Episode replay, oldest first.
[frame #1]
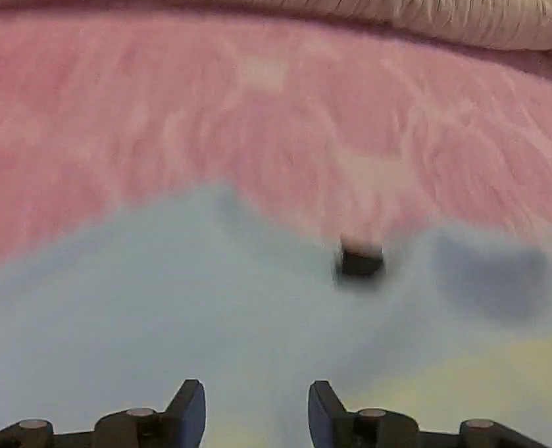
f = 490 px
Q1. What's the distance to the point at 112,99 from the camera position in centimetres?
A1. 34.6

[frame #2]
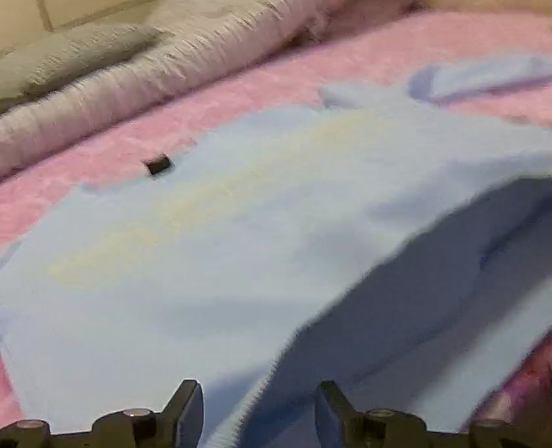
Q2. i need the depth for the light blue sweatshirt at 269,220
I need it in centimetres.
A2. 38.0

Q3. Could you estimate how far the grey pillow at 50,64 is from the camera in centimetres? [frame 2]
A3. 86.4

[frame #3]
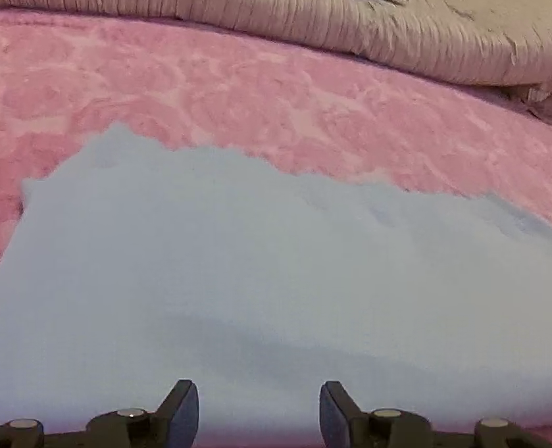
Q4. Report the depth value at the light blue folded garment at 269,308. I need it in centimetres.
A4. 23.6

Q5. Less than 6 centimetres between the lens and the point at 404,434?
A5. No.

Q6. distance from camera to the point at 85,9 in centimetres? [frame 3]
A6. 67.1

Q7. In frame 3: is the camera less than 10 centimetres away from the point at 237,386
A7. No.

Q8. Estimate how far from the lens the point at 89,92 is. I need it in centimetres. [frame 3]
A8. 47.0

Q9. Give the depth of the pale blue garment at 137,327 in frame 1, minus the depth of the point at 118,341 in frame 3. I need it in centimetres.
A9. 5.2

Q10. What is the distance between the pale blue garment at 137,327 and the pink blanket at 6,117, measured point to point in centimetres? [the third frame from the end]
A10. 18.8

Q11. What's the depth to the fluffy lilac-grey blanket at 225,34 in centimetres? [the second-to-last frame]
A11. 98.5

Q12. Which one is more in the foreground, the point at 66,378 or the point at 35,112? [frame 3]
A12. point at 66,378

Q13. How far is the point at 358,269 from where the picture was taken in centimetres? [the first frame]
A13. 32.1

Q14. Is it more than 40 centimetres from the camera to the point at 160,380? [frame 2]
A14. No.

